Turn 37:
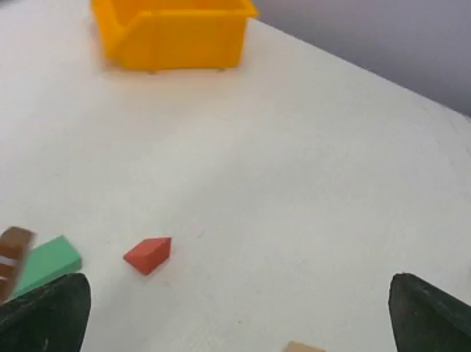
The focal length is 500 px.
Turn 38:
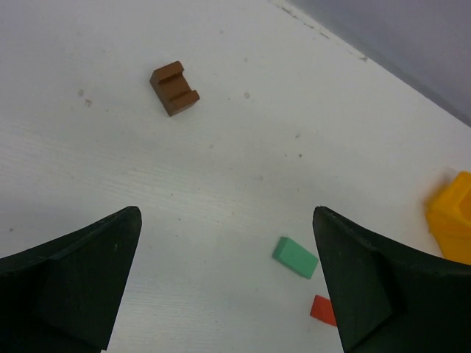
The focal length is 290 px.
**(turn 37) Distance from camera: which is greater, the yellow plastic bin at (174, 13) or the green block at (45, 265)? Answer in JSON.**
{"value": "yellow plastic bin"}

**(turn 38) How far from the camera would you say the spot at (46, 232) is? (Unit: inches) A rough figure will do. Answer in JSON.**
{"value_in": 10}

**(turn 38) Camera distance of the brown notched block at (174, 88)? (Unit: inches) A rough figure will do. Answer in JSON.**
{"value_in": 12}

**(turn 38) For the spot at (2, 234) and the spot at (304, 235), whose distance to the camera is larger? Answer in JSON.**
{"value": "spot at (304, 235)"}

